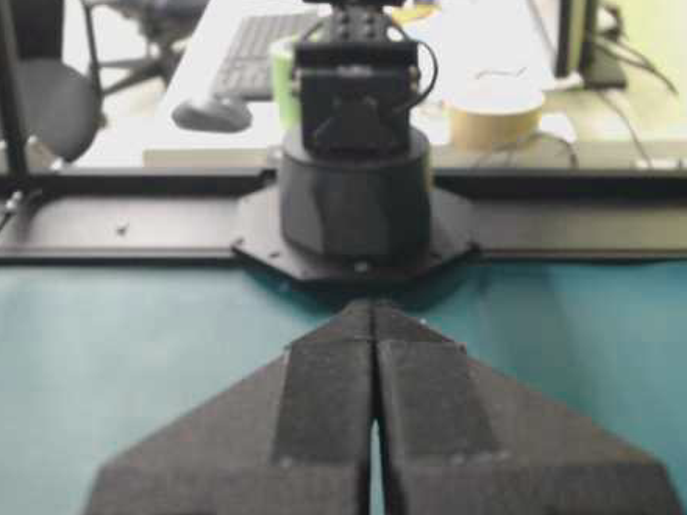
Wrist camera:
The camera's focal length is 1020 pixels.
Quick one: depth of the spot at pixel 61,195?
0.695 metres
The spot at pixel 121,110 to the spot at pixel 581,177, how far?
2.235 metres
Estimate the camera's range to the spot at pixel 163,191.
0.696 metres
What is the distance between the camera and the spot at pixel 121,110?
2.747 metres
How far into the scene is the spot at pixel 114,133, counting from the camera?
2.590 metres
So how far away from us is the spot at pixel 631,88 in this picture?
1.099 metres
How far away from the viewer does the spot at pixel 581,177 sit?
0.670 metres
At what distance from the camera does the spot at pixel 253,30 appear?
1.266 metres
